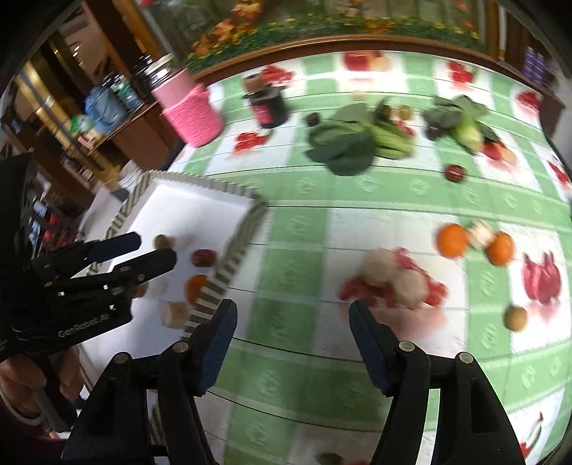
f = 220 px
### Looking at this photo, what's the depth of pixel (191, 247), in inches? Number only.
9.4

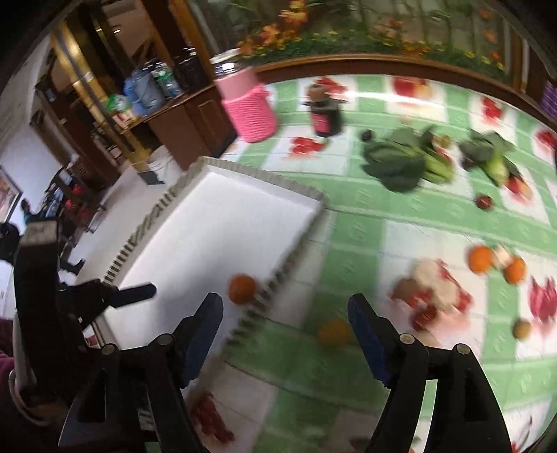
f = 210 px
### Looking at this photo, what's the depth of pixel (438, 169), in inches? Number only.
8.4

